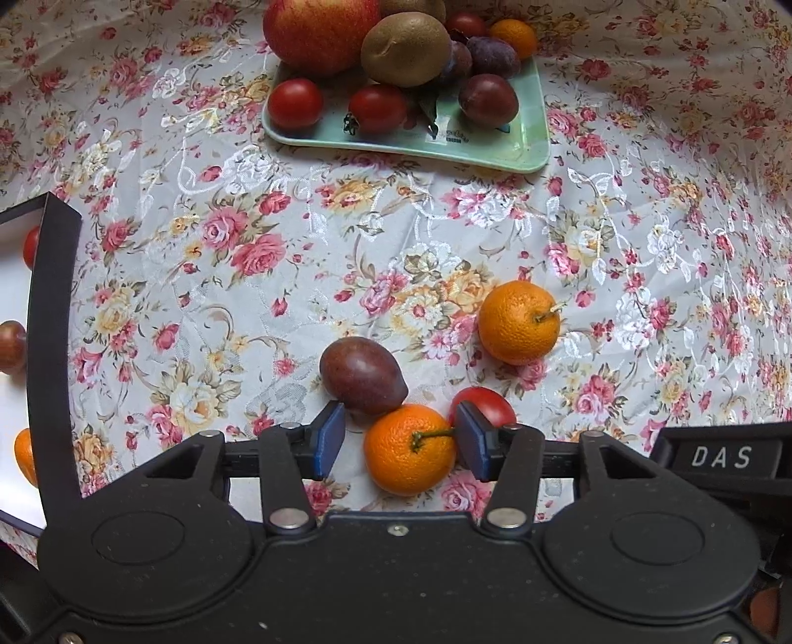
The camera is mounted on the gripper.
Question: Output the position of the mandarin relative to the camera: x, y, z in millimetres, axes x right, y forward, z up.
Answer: 4, 153, -55

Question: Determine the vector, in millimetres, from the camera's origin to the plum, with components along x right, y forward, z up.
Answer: -17, 159, -23

